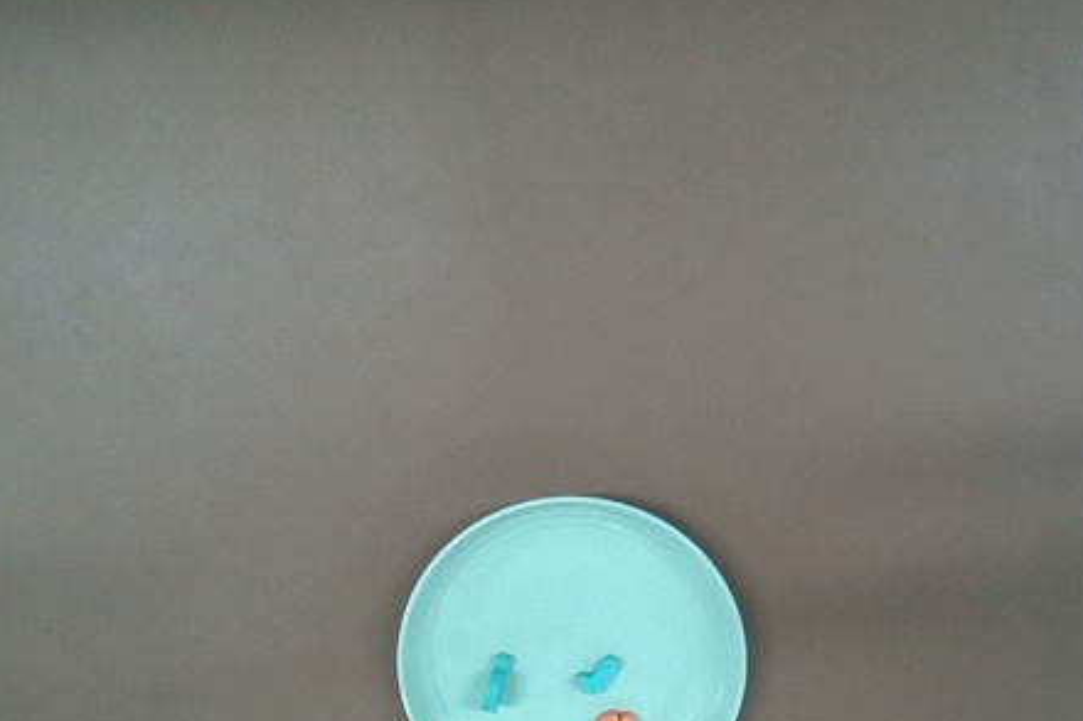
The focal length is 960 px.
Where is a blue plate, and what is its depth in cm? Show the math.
Pixel: (562, 584)
Edge pixels: (399, 661), (744, 661)
Apparent size = 744 − 399 = 345 px
Actual size ≈ 19.7 cm
Depth = focal length × actual size ÷ apparent size = 960 × 19.7 ÷ 345 = 54.8 cm
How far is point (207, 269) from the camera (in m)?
0.53
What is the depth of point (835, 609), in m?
0.56
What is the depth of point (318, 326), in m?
0.53
